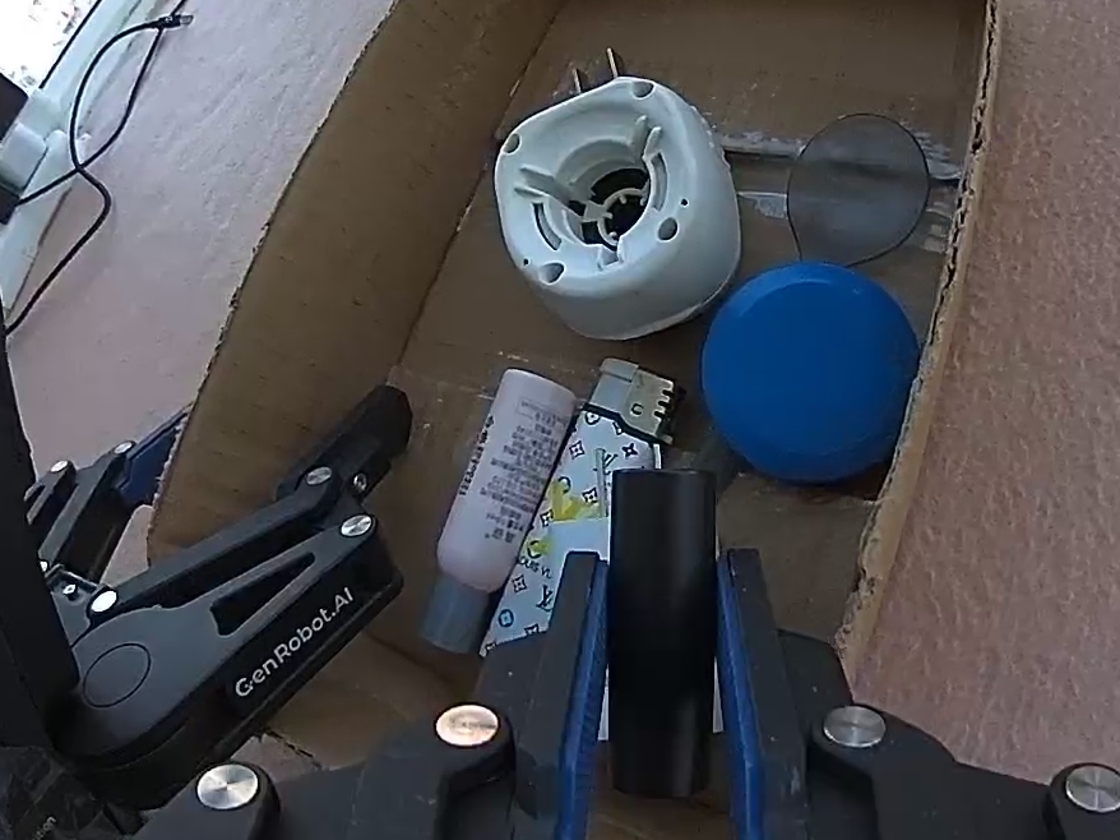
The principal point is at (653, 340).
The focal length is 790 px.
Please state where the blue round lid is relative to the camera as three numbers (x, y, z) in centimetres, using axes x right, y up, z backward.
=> (3.3, 0.4, -16.8)
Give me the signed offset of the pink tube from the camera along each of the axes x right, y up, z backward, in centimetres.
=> (-3.7, -2.6, -18.3)
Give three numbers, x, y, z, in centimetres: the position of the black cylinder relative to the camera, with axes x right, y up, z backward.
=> (0.0, -3.5, -11.3)
